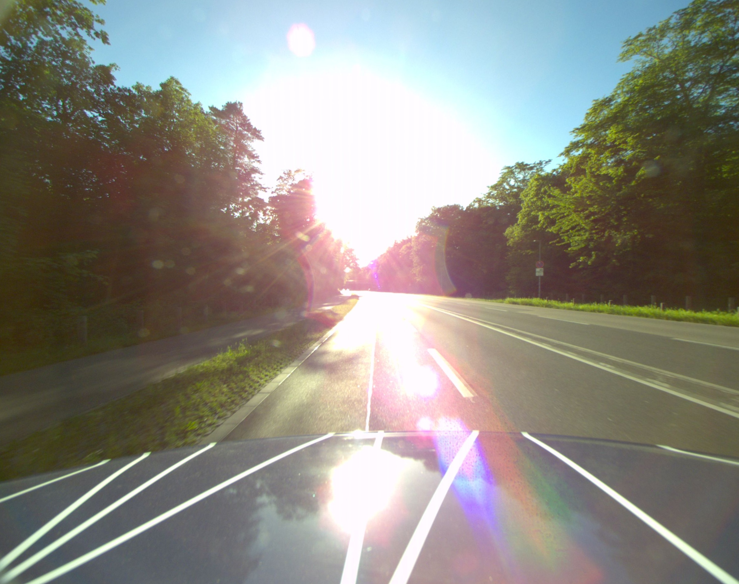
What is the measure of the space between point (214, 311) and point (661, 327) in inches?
736

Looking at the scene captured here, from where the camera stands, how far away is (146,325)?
10.1 meters

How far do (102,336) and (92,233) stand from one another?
483 cm

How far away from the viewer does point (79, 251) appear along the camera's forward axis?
1237 cm

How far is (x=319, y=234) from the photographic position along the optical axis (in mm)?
36514

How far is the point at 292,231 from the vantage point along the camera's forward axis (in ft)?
116

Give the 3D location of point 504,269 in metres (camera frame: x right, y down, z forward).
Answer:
(17.72, -2.88, 35.66)

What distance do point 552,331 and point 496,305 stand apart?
13229 mm

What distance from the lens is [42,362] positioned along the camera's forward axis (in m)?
6.30

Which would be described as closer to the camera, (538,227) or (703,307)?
(703,307)

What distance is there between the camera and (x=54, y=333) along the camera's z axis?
7397mm

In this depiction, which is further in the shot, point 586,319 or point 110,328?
point 586,319

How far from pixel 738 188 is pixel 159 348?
28514mm

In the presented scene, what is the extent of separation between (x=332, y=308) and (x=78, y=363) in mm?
16543

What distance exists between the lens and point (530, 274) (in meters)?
27.8

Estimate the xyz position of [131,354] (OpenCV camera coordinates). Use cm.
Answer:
(-615, 161, 758)

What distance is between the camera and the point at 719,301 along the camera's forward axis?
13108 millimetres

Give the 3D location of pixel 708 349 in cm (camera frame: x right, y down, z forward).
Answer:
(813, 137, 634)

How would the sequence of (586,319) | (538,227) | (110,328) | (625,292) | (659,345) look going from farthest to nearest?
(538,227) → (625,292) → (586,319) → (110,328) → (659,345)

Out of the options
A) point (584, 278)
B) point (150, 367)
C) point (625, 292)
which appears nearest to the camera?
point (150, 367)

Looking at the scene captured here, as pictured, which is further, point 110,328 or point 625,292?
point 625,292

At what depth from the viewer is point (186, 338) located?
9.96 m

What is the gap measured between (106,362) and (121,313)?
3.90 m
